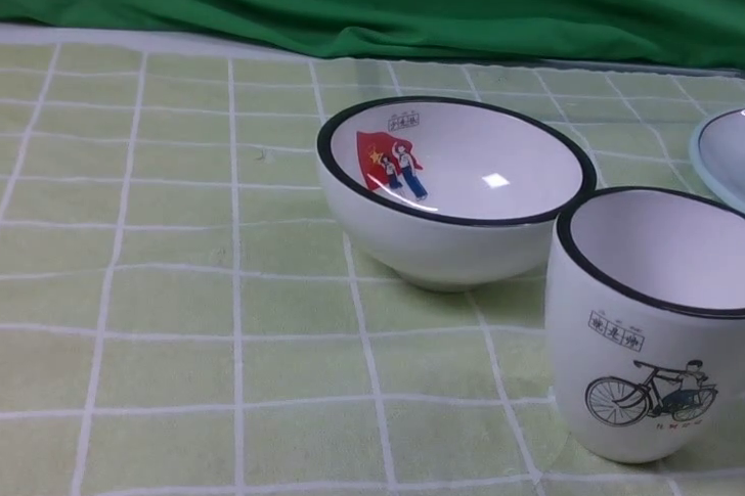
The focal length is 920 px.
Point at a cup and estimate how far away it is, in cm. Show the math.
Position in the image: (674, 281)
Endpoints: (639, 463), (691, 196)
Span in pixels = √((691 - 639)² + (463 - 196)²) = 272 px
Real span ≈ 9.2 cm
Distance from the camera = focal length × real span / span in pixels = 920 × 9.2 / 272 = 31.1 cm
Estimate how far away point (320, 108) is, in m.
0.510
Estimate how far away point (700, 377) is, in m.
0.273
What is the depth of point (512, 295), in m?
0.389
